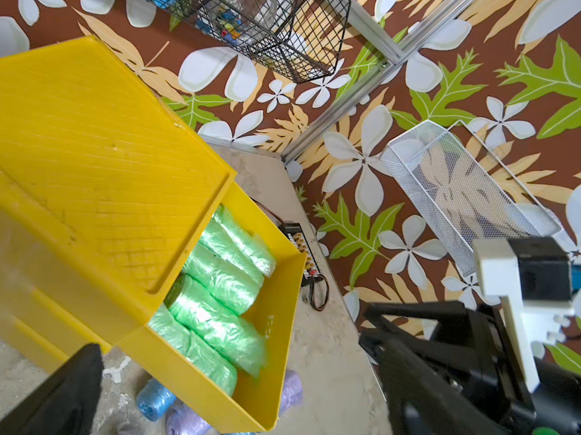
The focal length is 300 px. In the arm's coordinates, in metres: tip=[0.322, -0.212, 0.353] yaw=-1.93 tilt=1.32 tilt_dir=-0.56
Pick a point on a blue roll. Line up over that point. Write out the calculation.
Blue roll: pixel (156, 399)
Going straight down, the gripper lands at: (106, 422)
Error right in the image ~ 0.108 m
Error up in the image ~ 0.054 m
Image right, in the arm's axes = (cos(yaw), sin(yaw)) = (cos(-1.93), sin(-1.93)) = (-0.352, -0.936)
Image up, in the arm's axes = (-sin(yaw), cos(yaw)) = (0.936, -0.352)
Move = error right * image right + error up * image up = 0.108 * (-0.352, -0.936) + 0.054 * (0.936, -0.352) = (0.013, -0.120) m
Goal = tip + move = (0.322, -0.212) + (0.013, -0.120) = (0.335, -0.332) m
Length of the move = sqrt(0.013**2 + (-0.120)**2) = 0.121 m
Lined up before the move (within 0.02 m)? 0.121 >= 0.02, so no
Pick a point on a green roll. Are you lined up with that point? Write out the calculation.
Green roll: pixel (232, 288)
Going straight down, the gripper lands at: (106, 422)
Error right in the image ~ 0.096 m
Error up in the image ~ 0.114 m
Image right, in the arm's axes = (cos(yaw), sin(yaw)) = (cos(-1.93), sin(-1.93)) = (-0.352, -0.936)
Image up, in the arm's axes = (-sin(yaw), cos(yaw)) = (0.936, -0.352)
Move = error right * image right + error up * image up = 0.096 * (-0.352, -0.936) + 0.114 * (0.936, -0.352) = (0.073, -0.130) m
Goal = tip + move = (0.322, -0.212) + (0.073, -0.130) = (0.395, -0.342) m
Length of the move = sqrt(0.073**2 + (-0.130)**2) = 0.149 m
Lined up (within 0.02 m)? 0.149 >= 0.02, so no
